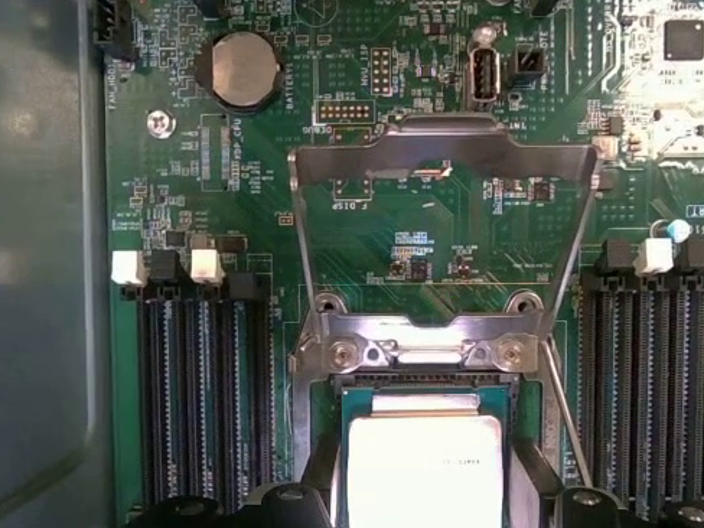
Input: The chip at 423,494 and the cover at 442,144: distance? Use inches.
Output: 3.8 inches
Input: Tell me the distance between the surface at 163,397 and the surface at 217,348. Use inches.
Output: 0.8 inches
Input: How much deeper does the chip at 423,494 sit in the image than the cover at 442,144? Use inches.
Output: 1.7 inches
